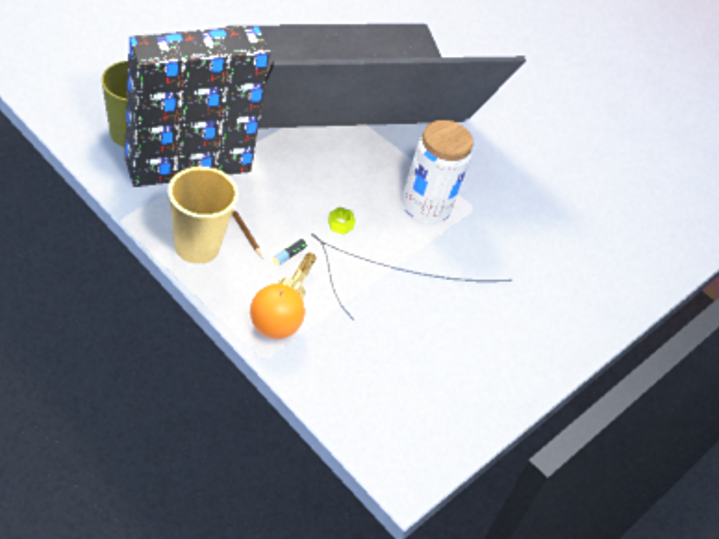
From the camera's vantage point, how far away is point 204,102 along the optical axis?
1305 millimetres

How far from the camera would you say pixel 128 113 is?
1330mm

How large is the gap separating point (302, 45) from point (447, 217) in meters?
0.390

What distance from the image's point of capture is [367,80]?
1378 millimetres

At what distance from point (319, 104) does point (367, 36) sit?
0.903 feet

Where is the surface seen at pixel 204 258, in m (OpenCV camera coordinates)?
(-0.193, -0.013, 1.309)

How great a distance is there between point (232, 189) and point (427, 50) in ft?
1.740

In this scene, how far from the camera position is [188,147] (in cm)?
135.5

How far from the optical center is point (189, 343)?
2.111 meters

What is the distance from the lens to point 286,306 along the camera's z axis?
1.226 m

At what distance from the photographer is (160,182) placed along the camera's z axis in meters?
1.388

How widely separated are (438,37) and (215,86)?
543mm

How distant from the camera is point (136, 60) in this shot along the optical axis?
1.229 metres

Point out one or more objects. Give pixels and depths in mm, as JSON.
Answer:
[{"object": "box", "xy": [193, 102], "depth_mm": 1298}, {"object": "jar", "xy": [438, 171], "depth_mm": 1355}, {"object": "cup", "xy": [201, 199], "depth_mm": 1315}, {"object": "laptop", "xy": [371, 80], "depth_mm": 1379}]

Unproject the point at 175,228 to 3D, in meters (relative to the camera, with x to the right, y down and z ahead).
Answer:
(-0.225, -0.049, 1.279)
